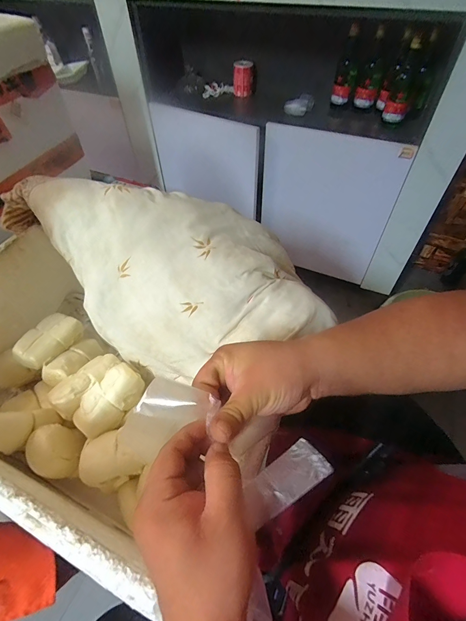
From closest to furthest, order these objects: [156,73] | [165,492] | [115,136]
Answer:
[165,492]
[156,73]
[115,136]

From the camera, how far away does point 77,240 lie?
0.462 meters

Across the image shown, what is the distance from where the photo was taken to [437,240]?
1228 millimetres

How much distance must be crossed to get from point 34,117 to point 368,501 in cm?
95.7

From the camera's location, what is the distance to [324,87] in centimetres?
91.5

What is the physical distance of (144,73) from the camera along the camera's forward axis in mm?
956

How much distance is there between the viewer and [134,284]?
43.6 cm

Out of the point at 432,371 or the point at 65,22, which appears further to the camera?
the point at 65,22

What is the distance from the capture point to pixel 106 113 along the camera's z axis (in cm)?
105.9

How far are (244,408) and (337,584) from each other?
183 millimetres

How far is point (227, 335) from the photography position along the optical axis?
1.334ft

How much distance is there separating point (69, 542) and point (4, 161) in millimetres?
753

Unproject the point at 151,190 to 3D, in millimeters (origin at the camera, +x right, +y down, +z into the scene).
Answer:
(-127, -187, 487)

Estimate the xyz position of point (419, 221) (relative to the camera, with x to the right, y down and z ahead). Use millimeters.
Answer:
(542, -260, 911)

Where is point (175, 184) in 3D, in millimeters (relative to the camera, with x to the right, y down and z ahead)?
(-214, -472, 1175)

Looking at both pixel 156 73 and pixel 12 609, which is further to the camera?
pixel 156 73

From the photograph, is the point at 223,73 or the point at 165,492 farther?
the point at 223,73

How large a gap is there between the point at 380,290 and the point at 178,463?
105.7 cm

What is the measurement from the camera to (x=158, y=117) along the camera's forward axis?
1.002m

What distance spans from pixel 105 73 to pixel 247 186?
605 mm

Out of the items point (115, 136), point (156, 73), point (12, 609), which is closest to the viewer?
point (12, 609)

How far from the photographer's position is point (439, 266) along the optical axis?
1330 millimetres

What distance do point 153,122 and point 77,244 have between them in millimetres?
766
